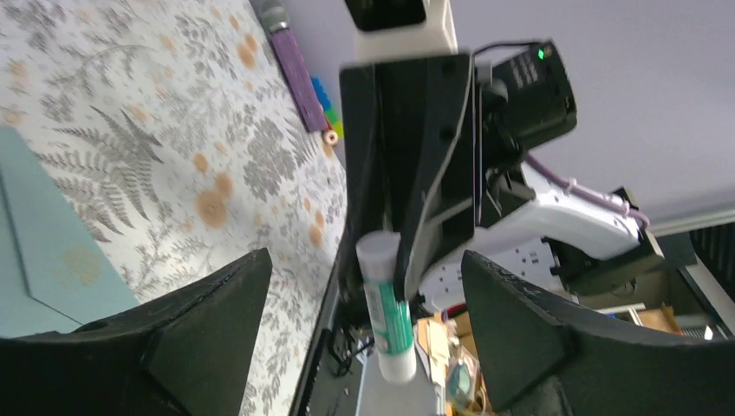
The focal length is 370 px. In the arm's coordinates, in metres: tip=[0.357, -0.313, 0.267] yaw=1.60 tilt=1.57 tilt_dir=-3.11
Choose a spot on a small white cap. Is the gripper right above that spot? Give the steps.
Small white cap: pixel (376, 247)
Where the gripper would land: (21, 357)
Offset right in the picture ≈ 0.008 m
Offset up in the picture ≈ 0.010 m
Picture right, in the arm's axes = (cos(yaw), sin(yaw)) = (cos(1.60), sin(1.60)) = (-0.029, 1.000)
Picture up, in the arm's axes = (-sin(yaw), cos(yaw)) = (-1.000, -0.029)
Move = offset right × picture right + offset up × picture up = 0.008 × (-0.029, 1.000) + 0.010 × (-1.000, -0.029) = (-0.010, 0.008) m
New position = tip + move = (0.357, -0.313) + (-0.010, 0.008) = (0.347, -0.305) m
Distance to move = √((-0.010)² + 0.008²) = 0.013 m
Lined up (within 0.02 m)? 0.013 < 0.02, so yes
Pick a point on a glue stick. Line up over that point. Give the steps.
Glue stick: pixel (389, 312)
Where the gripper would land: (21, 357)
Offset right in the picture ≈ 0.033 m
Offset up in the picture ≈ -0.009 m, after correcting for the viewing angle (in raw pixels, the point is above the landing spot)
Picture right, in the arm's axes = (cos(yaw), sin(yaw)) = (cos(1.60), sin(1.60)) = (-0.029, 1.000)
Picture up, in the arm's axes = (-sin(yaw), cos(yaw)) = (-1.000, -0.029)
Move = offset right × picture right + offset up × picture up = 0.033 × (-0.029, 1.000) + (-0.009) × (-1.000, -0.029) = (0.008, 0.033) m
New position = tip + move = (0.357, -0.313) + (0.008, 0.033) = (0.365, -0.280) m
Distance to move = √(0.008² + 0.033²) = 0.034 m
Lined up before the move (within 0.02 m)? 0.034 ≥ 0.02, so no
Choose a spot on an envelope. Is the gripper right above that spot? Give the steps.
Envelope: pixel (65, 289)
Where the gripper would land: (21, 357)
Offset right in the picture ≈ 0.000 m
Offset up in the picture ≈ 0.048 m
Picture right, in the arm's axes = (cos(yaw), sin(yaw)) = (cos(1.60), sin(1.60)) = (-0.029, 1.000)
Picture up, in the arm's axes = (-sin(yaw), cos(yaw)) = (-1.000, -0.029)
Move = offset right × picture right + offset up × picture up = 0.000 × (-0.029, 1.000) + 0.048 × (-1.000, -0.029) = (-0.048, -0.001) m
New position = tip + move = (0.357, -0.313) + (-0.048, -0.001) = (0.309, -0.314) m
Distance to move = √((-0.048)² + (-0.001)²) = 0.048 m
Lined up (within 0.02 m)? 0.048 ≥ 0.02, so no
